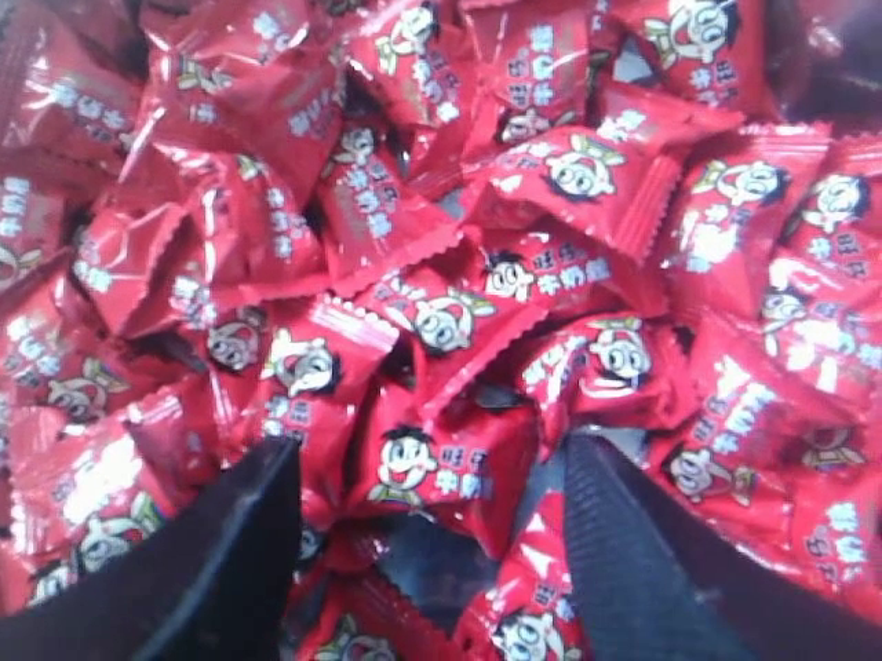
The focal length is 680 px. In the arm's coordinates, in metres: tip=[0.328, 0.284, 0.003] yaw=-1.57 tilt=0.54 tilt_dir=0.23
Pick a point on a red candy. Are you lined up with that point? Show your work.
Red candy: pixel (746, 182)
Going straight down, the gripper lands at: (438, 479)
Error right in the picture ≈ 0.057 m
Error up in the picture ≈ 0.056 m
Picture right, in the arm's axes = (cos(yaw), sin(yaw)) = (cos(-1.57), sin(-1.57)) = (0.001, -1.000)
Picture up, in the arm's axes = (-sin(yaw), cos(yaw)) = (1.000, 0.001)
Move = error right * picture right + error up * picture up = 0.057 * (0.001, -1.000) + 0.056 * (1.000, 0.001) = (0.056, -0.057) m
Target = tip + move = (0.328, 0.284) + (0.056, -0.057) = (0.384, 0.227) m
Length of the move = sqrt(0.056^2 + (-0.057)^2) = 0.080 m
Lined up (within 0.02 m)? 0.080 >= 0.02, so no
